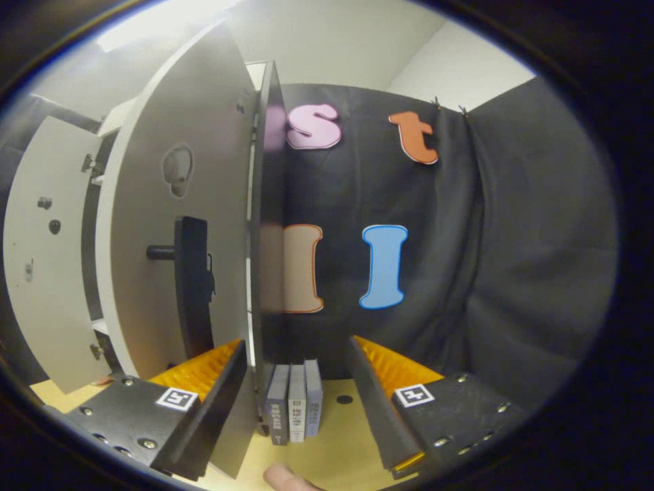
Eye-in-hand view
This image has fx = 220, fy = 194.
Need depth of pixel column 430, row 195 from the camera.
A) 1376 mm B) 709 mm C) 365 mm
B)
How far does pixel column 418, row 314 lie from the point of view of this shot?
A) 722 mm B) 364 mm
A)
Check whether the distance from the camera to pixel column 236, row 120 is below 180 mm.
A) No B) Yes
A)
distance camera pixel column 245, row 138
A) 295 mm B) 1393 mm C) 641 mm
A)
